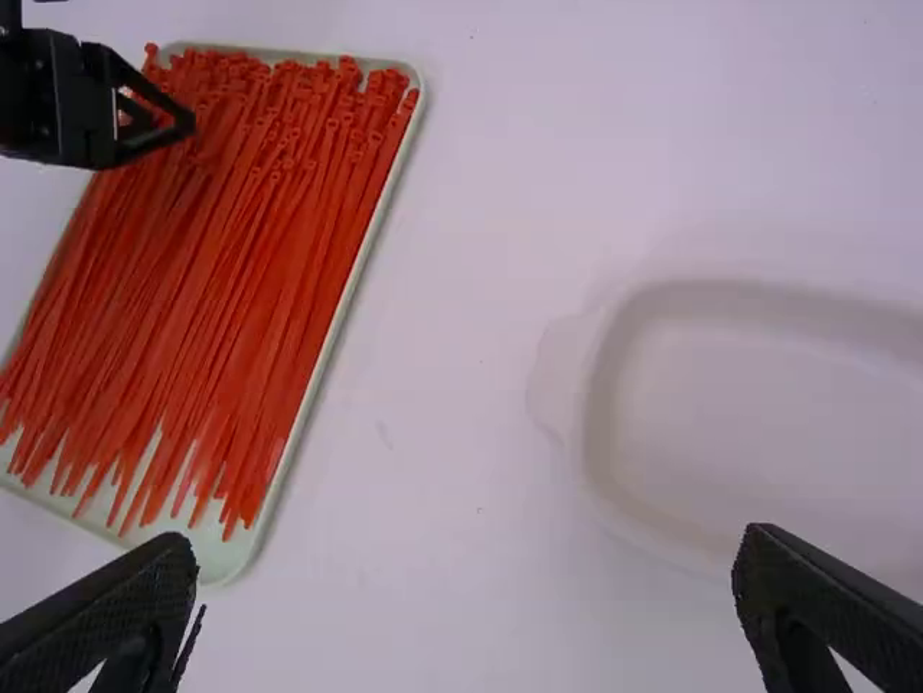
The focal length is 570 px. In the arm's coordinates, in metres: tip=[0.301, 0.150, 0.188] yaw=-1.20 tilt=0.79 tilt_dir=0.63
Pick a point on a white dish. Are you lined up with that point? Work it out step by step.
White dish: at (749, 419)
Spot straight below the gripper: (574, 539)
Offset right in the image: about 0.094 m
Offset up in the image: about 0.059 m
Image right, in the arm's axes = (cos(yaw), sin(yaw)) = (cos(-1.20), sin(-1.20)) = (0.362, -0.932)
Image up, in the arm's axes = (-sin(yaw), cos(yaw)) = (0.932, 0.362)
Move = offset right * image right + offset up * image up = 0.094 * (0.362, -0.932) + 0.059 * (0.932, 0.362) = (0.089, -0.066) m
New position = tip + move = (0.301, 0.150) + (0.089, -0.066) = (0.390, 0.084) m
Length of the move = sqrt(0.089^2 + (-0.066)^2) = 0.111 m
Lined up (within 0.02 m)? 0.111 >= 0.02, so no
